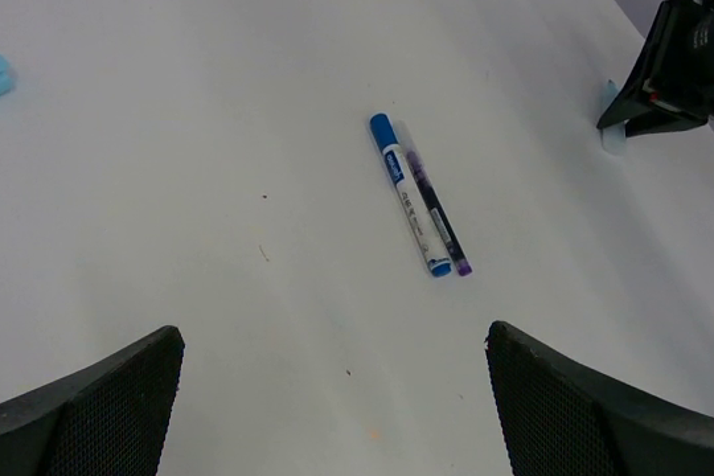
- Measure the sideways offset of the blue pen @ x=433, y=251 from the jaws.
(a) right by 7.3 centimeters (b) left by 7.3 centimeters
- a
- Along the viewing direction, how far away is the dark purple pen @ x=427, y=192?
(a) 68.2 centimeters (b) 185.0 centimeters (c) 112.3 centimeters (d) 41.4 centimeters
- d
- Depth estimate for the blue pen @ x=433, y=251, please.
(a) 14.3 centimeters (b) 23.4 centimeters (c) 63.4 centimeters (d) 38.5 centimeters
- d
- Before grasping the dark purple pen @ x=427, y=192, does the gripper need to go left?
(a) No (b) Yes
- a
